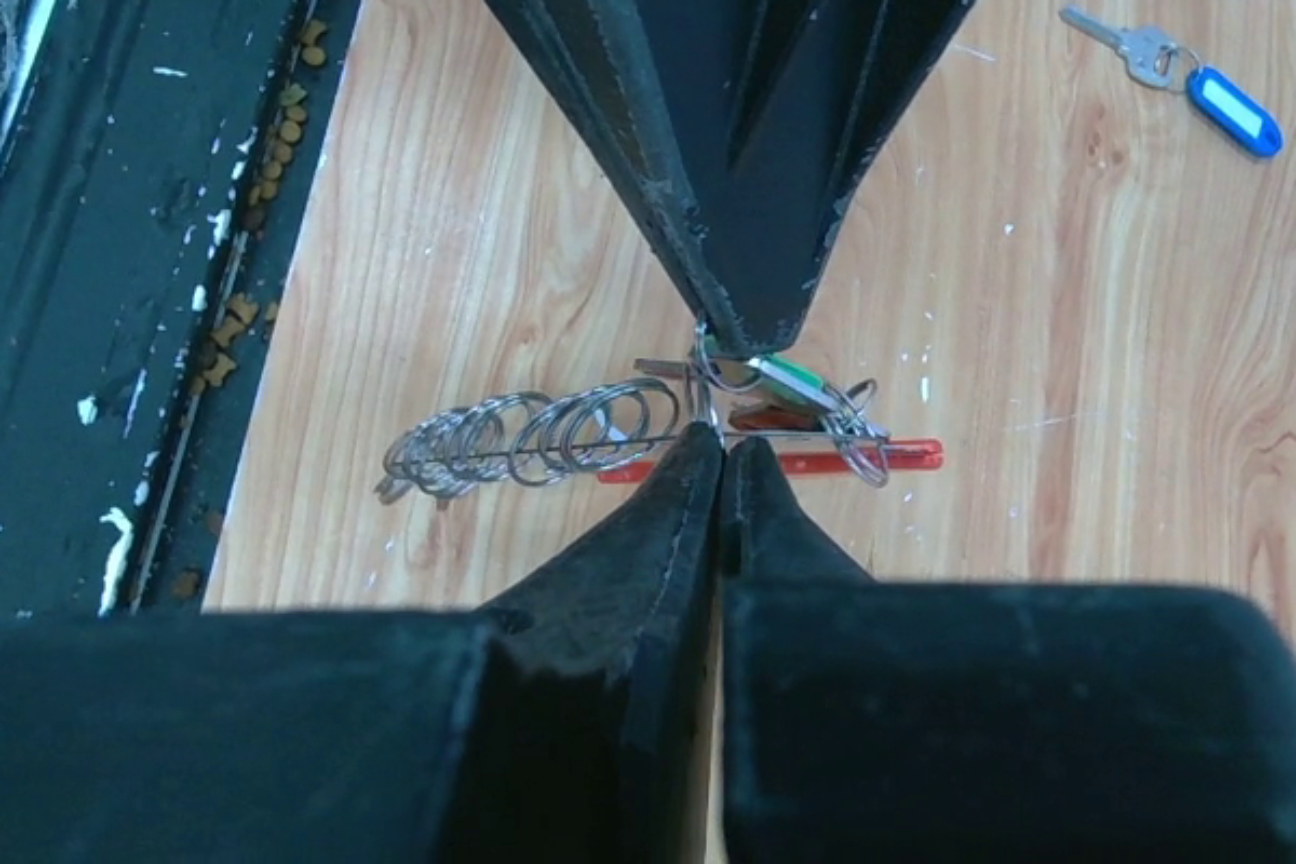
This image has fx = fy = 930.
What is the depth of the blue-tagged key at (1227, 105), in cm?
39.7
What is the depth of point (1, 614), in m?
0.253
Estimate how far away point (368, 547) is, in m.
0.277
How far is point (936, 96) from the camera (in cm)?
34.8
